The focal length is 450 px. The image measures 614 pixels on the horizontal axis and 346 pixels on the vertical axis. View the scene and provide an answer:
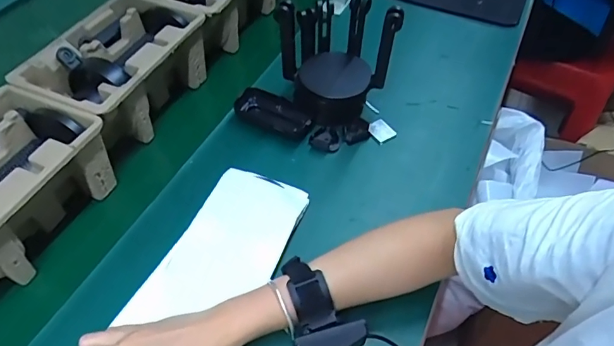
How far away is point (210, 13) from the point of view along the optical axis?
2.105 feet

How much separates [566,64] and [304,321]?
1091mm

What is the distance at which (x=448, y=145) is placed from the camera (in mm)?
638

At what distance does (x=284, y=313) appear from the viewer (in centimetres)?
40.3

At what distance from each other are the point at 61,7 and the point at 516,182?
111.1 centimetres

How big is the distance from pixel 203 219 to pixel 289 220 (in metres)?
0.099

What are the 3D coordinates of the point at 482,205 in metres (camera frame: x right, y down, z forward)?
(0.154, 0.029, 0.394)

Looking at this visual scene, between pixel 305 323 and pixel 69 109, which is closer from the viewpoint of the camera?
pixel 305 323

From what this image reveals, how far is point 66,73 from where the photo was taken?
580mm

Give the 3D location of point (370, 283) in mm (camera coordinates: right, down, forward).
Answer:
(60, 104, 420)

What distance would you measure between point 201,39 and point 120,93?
0.563 ft

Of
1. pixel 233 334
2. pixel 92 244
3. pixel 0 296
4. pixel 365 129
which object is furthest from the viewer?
pixel 365 129

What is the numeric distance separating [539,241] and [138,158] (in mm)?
511

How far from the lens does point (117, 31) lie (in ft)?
2.139

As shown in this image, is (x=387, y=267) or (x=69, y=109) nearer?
(x=387, y=267)

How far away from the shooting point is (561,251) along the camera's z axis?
28.6cm

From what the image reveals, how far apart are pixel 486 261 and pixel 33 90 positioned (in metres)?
0.516

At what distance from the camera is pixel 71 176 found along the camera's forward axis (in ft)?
1.792

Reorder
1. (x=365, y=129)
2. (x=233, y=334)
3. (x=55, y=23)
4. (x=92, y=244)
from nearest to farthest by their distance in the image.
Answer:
(x=233, y=334)
(x=92, y=244)
(x=365, y=129)
(x=55, y=23)

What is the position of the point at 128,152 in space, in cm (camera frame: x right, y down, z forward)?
(-24.2, -2.8, 61.5)

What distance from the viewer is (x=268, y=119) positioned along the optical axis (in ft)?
2.050

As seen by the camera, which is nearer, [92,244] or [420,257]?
[420,257]

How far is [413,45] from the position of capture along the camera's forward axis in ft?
2.423
